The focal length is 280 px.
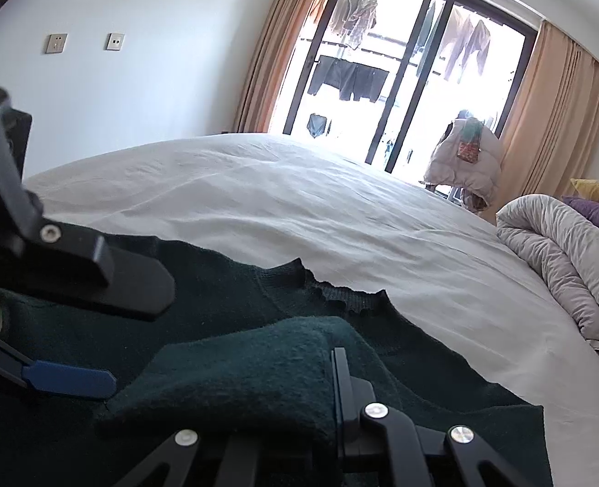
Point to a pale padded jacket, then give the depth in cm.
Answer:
(448, 166), 168.5 cm

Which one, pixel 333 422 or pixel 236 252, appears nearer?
pixel 333 422

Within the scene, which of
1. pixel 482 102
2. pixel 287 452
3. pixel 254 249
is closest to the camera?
pixel 287 452

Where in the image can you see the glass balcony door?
(394,80)

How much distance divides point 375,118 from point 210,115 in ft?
4.87

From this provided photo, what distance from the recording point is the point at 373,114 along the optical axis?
2.40 m

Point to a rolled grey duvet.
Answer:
(596, 278)

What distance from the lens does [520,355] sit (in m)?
0.27

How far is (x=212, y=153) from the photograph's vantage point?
59.7 cm

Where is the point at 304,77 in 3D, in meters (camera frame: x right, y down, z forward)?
(0.016, -1.485, 2.190)

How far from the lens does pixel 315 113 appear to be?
252.7 centimetres

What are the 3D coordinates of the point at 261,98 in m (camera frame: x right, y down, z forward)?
(-0.314, -1.165, 2.019)

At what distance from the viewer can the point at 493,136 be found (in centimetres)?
154.8

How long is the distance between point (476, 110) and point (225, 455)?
295.4 centimetres

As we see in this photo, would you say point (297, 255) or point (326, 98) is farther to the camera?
point (326, 98)

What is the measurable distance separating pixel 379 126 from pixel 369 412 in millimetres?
2703

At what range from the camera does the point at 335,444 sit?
66 millimetres

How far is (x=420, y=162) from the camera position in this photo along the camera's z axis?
2.44 m

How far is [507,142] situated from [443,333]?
2.13m

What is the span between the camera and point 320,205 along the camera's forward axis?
0.48m
